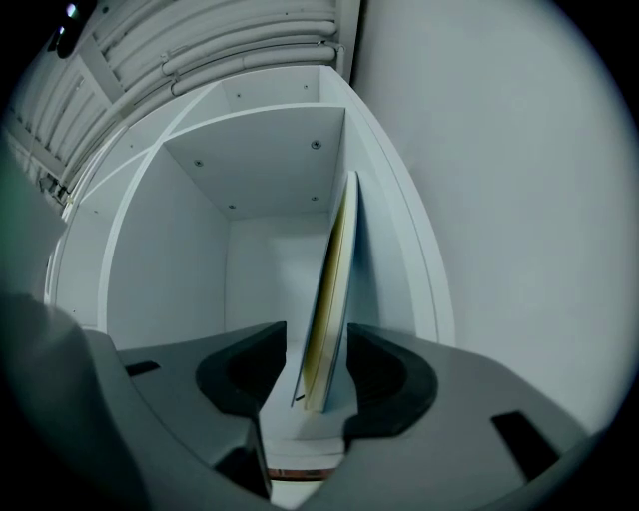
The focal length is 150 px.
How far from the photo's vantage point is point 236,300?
0.304 metres

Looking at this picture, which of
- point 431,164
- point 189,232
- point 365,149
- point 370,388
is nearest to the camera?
point 370,388

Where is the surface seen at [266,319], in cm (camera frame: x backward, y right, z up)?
(-29.7, -11.1, -14.6)

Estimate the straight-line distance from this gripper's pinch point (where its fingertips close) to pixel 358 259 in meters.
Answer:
0.086

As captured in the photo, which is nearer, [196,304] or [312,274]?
[196,304]

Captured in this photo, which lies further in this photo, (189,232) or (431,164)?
(431,164)

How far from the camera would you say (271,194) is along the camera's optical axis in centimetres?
28.6

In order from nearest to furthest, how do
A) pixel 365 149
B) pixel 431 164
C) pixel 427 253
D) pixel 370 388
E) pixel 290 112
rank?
pixel 370 388 < pixel 427 253 < pixel 365 149 < pixel 290 112 < pixel 431 164

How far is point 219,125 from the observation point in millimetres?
137

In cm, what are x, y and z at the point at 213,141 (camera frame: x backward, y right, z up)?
(-15.6, -14.5, 15.3)

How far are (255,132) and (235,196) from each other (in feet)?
0.491

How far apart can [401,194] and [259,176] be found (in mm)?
231

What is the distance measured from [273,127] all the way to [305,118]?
0.140ft

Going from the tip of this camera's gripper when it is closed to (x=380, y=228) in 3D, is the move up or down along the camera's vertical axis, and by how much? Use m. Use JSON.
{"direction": "up", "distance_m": 0.071}

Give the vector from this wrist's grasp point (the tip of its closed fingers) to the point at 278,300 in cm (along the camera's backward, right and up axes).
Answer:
(-20.2, -7.9, -5.2)

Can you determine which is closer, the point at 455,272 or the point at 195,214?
the point at 195,214

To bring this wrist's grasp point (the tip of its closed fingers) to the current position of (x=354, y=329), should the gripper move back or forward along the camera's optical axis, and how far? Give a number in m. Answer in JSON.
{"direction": "back", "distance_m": 0.019}

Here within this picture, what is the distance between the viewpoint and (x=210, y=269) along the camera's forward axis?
0.866ft

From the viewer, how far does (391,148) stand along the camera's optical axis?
0.118 meters

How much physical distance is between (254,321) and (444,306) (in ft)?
1.083

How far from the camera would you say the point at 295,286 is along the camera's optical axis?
1.043 ft

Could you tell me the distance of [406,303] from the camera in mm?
82

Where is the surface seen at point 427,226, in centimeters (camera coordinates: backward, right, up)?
(-9.3, 7.8, 1.8)

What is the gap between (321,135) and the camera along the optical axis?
0.178m

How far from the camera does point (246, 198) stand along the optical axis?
0.935 feet

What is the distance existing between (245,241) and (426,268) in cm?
36.0

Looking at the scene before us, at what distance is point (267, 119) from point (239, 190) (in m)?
0.151
